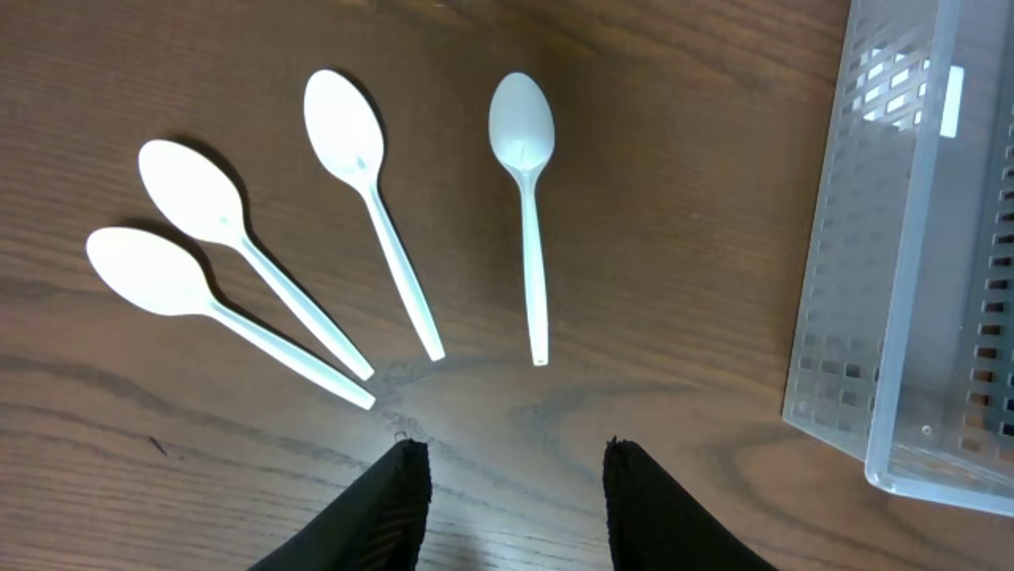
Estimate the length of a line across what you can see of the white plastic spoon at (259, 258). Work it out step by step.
Physical span ≈ 17.3 cm
Opposite edges: (145, 144), (372, 372)
Span in pixels = √((372 − 145)² + (372 − 144)²) = 322 px
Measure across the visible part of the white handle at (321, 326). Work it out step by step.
Physical span ≈ 10.0 cm
Opposite edges: (241, 246), (370, 375)
Span in pixels = √((370 − 241)² + (375 − 246)²) = 182 px
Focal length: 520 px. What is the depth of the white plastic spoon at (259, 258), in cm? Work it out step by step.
Depth = focal length × physical span / span in pixels = 520 × 17.3 / 322 = 27.9 cm
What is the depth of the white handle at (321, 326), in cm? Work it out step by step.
Depth = focal length × physical span / span in pixels = 520 × 10.0 / 182 = 28.6 cm
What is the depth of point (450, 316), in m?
0.292
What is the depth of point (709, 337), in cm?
30.1
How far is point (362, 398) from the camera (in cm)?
28.5
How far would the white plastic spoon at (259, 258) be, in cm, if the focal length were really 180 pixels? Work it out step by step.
Depth = focal length × physical span / span in pixels = 180 × 17.3 / 322 = 9.7 cm
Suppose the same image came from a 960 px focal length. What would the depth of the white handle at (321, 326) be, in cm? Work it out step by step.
Depth = focal length × physical span / span in pixels = 960 × 10.0 / 182 = 52.7 cm
